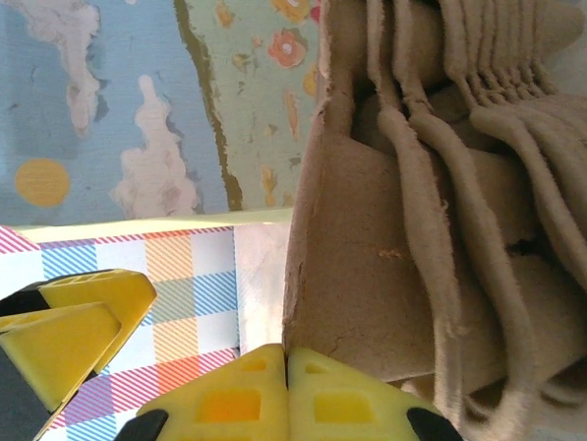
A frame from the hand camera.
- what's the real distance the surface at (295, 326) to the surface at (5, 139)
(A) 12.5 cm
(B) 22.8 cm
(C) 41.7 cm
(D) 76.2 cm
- (B) 22.8 cm
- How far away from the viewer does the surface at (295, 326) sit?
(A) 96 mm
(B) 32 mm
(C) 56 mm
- (A) 96 mm
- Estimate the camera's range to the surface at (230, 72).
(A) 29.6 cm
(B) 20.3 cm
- (A) 29.6 cm
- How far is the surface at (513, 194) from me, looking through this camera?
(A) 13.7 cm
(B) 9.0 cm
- (A) 13.7 cm
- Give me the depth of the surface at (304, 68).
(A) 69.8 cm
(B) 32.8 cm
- (B) 32.8 cm
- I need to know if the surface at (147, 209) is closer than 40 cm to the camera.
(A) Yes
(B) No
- (A) Yes
